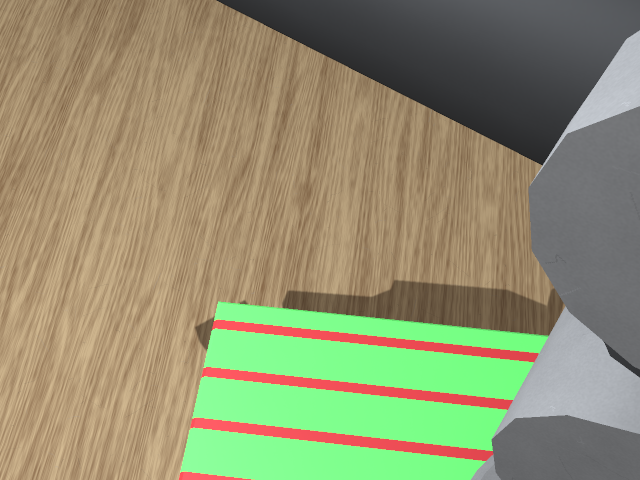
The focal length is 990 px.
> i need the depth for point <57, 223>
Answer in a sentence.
The range from the camera to point <57, 223> is 54.8in.
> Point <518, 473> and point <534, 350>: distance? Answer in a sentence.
The vector from point <518, 473> to point <534, 350> has a length of 8.7in.
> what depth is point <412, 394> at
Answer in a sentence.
Seen from the camera, point <412, 394> lies at a depth of 19.2in.
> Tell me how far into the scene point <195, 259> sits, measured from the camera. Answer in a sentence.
Seen from the camera, point <195, 259> lies at a depth of 53.3in.
